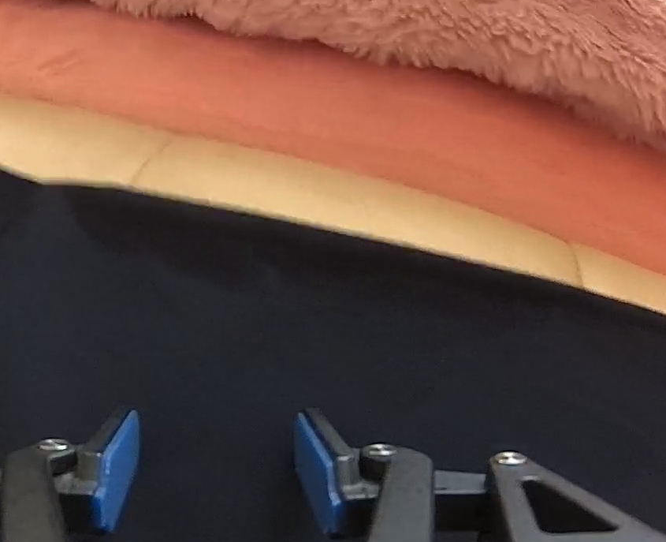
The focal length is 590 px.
I want to know how far the surface at (92, 477) is from the surface at (355, 69).
=> That's roughly 26.4 cm.
Between the surface at (592, 455) and the surface at (578, 255), how far is it?
=> Around 10.6 cm, point to point.
Which is nearer to the camera, would you say: the surface at (592, 455) or the surface at (483, 121)?
=> Closer: the surface at (592, 455)
hey which is further back, the surface at (419, 295) or the surface at (355, 69)
=> The surface at (355, 69) sits farther back.
What distance separates the surface at (376, 426) from the camera?
=> About 17.6 cm.
